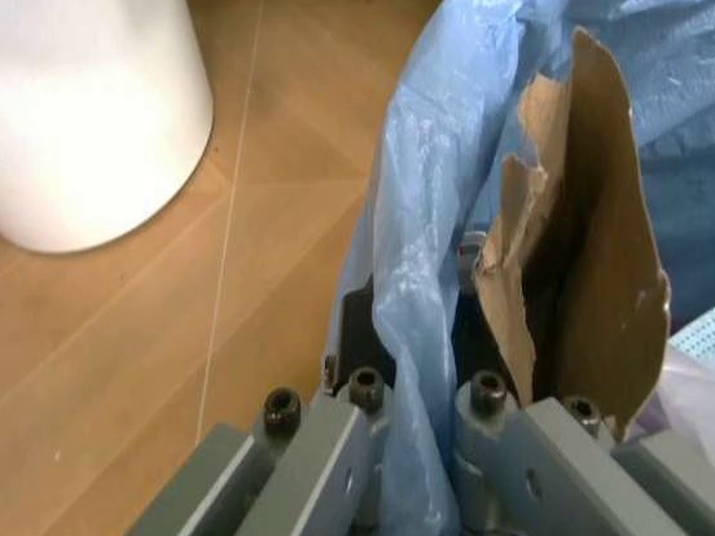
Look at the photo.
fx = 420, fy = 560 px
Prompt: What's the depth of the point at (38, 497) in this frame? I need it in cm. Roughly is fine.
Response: About 43 cm.

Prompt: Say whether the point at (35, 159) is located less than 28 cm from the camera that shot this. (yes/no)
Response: no

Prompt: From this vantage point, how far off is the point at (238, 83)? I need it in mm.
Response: Depth: 697 mm.

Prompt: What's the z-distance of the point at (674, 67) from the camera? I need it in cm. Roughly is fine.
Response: Estimated at 15 cm.

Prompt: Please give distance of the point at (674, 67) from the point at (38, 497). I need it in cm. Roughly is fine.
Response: About 58 cm apart.

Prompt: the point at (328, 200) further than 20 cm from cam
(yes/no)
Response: yes

